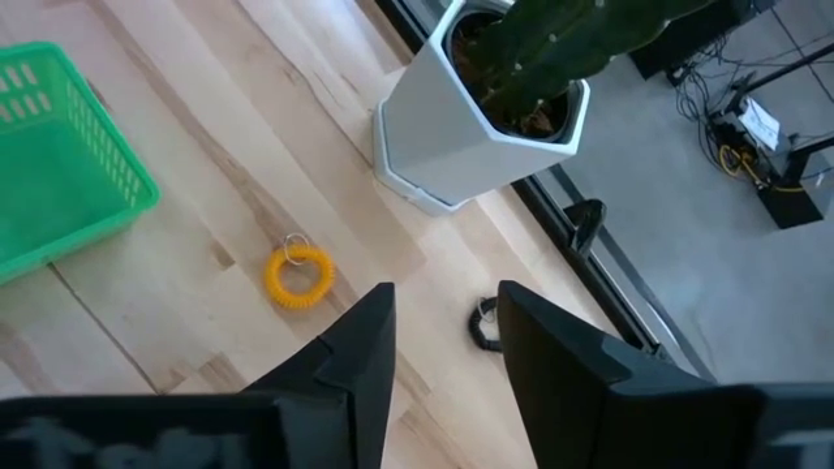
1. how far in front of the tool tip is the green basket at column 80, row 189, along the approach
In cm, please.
17.0
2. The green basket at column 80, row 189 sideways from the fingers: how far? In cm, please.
left by 23.0
